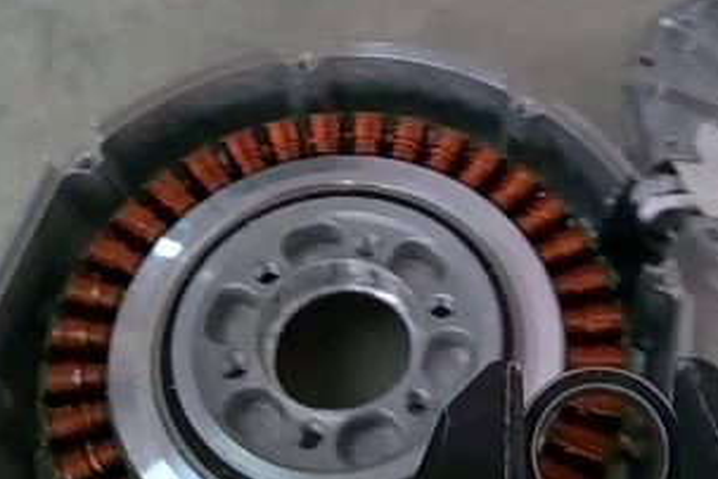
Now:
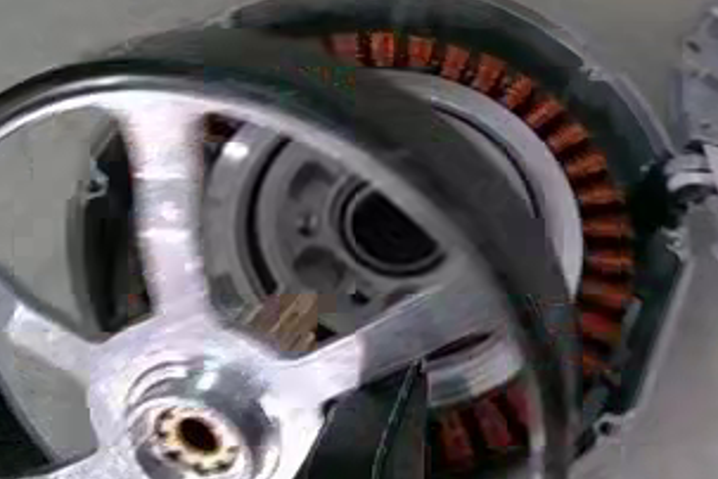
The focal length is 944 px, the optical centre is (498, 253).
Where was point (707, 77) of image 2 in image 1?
[668, 92]
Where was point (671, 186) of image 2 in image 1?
[644, 215]
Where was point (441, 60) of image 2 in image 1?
[353, 136]
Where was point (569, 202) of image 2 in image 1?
[533, 263]
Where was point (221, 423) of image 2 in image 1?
moved
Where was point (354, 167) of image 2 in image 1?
moved
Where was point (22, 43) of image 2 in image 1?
out of view
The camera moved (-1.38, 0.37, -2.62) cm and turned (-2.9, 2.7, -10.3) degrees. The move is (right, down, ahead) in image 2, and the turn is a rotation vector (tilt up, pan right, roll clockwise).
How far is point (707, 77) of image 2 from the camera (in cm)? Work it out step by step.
In image 1: (668, 92)
Lens distortion: small
Corrected for the turn = (668, 92) rotated by (2.9, -2.7, 10.3) degrees = (654, 73)
Parallax in x = 654 - 707 = -53 px
Pixels from centre = 654 - 498 = 156 px
Depth = (focal length · move right - pixels from centre · move ahead) / parallax = (944 · (-1.38) - 156 · (-2.62)) / (-53) = (-1302.72 - (-408.72)) / (-53) = -894 / (-53) = 16.9 cm
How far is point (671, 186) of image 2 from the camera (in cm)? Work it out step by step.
In image 1: (644, 215)
Lens distortion: small
Corrected for the turn = (644, 215) rotated by (2.9, -2.7, 10.3) degrees = (608, 190)
Parallax in x = 608 - 671 = -63 px
Pixels from centre = 608 - 498 = 110 px
Depth = (focal length · move right - pixels from centre · move ahead) / parallax = (944 · (-1.38) - 110 · (-2.62)) / (-63) = (-1302.72 - (-288.2)) / (-63) = -1014.52 / (-63) = 16.1 cm
